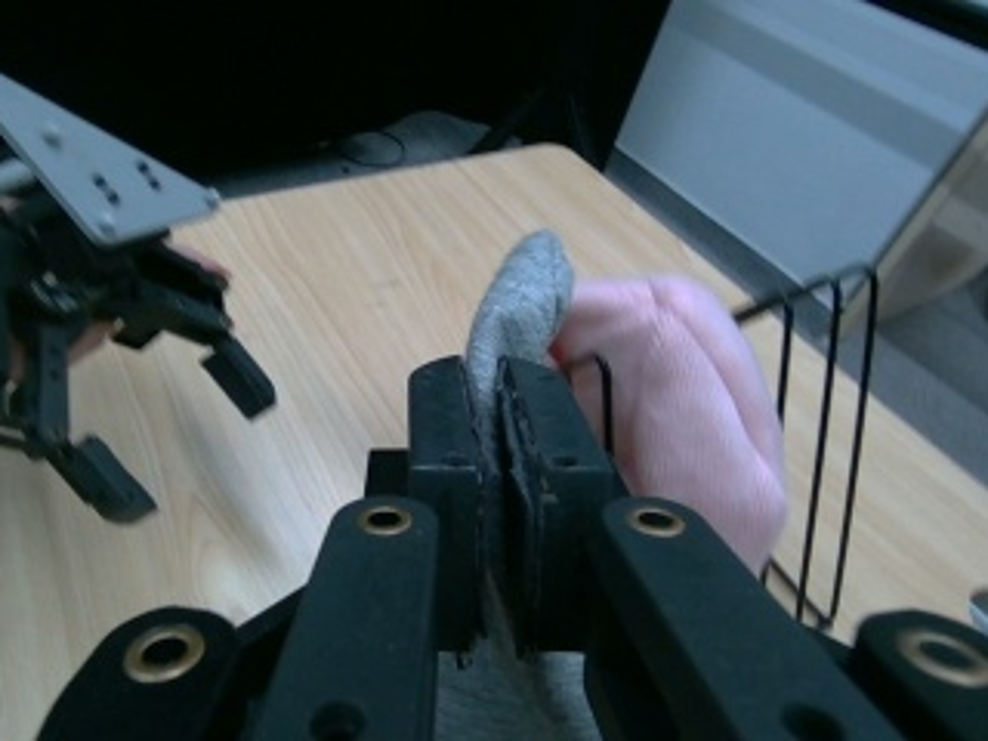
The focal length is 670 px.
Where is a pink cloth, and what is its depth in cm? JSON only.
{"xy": [696, 424], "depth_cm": 22.4}
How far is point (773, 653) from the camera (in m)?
0.050
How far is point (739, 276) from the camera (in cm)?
160.3
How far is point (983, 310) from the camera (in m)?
1.609
